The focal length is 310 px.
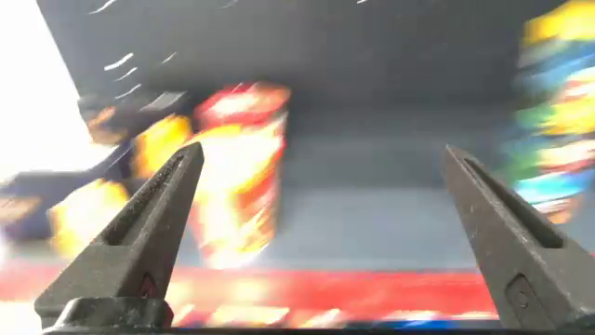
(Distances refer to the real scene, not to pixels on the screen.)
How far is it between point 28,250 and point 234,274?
23.8cm

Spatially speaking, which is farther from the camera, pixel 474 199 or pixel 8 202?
pixel 8 202

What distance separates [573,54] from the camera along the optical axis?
0.23 meters

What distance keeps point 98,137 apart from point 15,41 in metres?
0.22

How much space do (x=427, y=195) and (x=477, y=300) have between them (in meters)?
0.14

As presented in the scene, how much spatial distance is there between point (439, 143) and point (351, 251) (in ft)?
0.94

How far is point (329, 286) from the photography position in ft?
0.94

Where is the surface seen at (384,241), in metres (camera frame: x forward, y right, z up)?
(0.320, 0.089, -0.072)

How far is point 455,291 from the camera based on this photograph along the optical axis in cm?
28.2

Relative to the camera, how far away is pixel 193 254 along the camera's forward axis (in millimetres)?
312

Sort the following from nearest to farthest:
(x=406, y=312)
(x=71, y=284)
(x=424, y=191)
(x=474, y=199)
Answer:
(x=71, y=284) → (x=474, y=199) → (x=406, y=312) → (x=424, y=191)

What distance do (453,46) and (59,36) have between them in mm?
599

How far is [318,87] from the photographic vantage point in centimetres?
49.5

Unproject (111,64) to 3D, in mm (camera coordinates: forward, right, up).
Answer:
(482, -300, 171)

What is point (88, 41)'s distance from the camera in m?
0.46

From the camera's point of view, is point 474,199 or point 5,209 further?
point 5,209

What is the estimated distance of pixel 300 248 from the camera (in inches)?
12.44

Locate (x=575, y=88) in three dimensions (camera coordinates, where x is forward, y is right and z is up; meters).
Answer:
(0.242, 0.218, 0.066)

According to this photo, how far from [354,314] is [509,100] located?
454mm

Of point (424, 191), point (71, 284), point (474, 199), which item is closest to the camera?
point (71, 284)

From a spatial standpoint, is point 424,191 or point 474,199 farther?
point 424,191

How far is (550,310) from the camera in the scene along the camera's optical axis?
0.07 m

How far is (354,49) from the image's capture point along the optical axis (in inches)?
18.21
